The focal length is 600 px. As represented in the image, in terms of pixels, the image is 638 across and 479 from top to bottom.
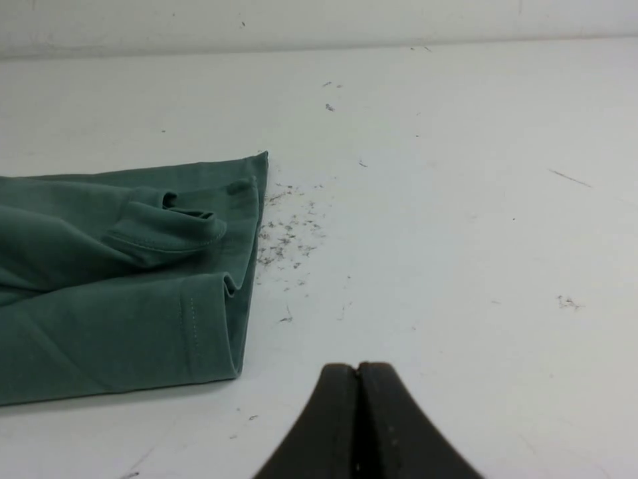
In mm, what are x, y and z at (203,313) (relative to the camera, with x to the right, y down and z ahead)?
(-59, 38, 310)

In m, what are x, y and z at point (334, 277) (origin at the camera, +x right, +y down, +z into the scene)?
(0.010, 0.025, 0.389)

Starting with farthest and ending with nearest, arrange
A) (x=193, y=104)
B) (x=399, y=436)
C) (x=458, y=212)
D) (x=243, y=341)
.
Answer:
(x=193, y=104)
(x=458, y=212)
(x=243, y=341)
(x=399, y=436)

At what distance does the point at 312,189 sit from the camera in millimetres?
491

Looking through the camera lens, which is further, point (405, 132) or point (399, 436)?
point (405, 132)

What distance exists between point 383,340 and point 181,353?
0.361 feet

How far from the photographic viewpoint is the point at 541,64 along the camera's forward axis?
0.70 m

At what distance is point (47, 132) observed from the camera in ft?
2.06

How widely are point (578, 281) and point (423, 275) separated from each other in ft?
0.31

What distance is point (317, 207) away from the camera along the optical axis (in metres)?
0.47

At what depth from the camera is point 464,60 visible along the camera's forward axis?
0.73 meters

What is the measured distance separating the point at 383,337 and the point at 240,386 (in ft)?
0.27

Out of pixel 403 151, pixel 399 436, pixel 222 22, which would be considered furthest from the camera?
pixel 222 22

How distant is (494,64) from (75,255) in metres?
0.55

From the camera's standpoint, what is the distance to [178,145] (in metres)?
0.58

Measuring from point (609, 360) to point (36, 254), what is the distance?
1.055 ft

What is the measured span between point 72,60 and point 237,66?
239mm

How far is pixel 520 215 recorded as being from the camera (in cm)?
43.6

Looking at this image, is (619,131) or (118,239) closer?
(118,239)

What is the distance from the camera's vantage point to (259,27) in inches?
31.95

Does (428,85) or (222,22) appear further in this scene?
(222,22)

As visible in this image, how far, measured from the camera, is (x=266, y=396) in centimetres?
31.0

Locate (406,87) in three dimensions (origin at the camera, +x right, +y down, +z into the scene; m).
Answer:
(0.097, -0.169, 0.672)
